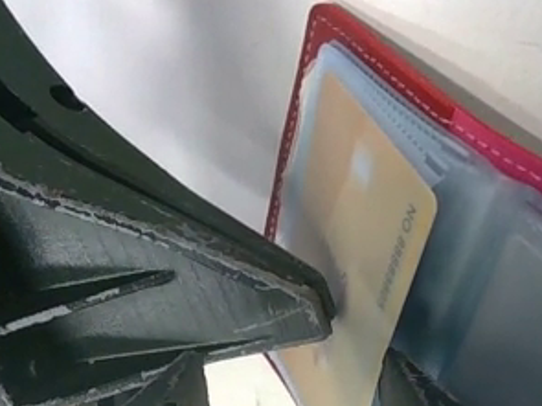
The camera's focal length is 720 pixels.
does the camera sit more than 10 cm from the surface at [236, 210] yes
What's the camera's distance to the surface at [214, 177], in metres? Around 0.245 m.
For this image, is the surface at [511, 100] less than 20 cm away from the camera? yes
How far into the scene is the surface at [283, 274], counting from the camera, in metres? Close to 0.156 m.
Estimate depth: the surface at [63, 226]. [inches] Depth: 6.4 in.
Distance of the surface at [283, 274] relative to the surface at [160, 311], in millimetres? 32 mm or so.
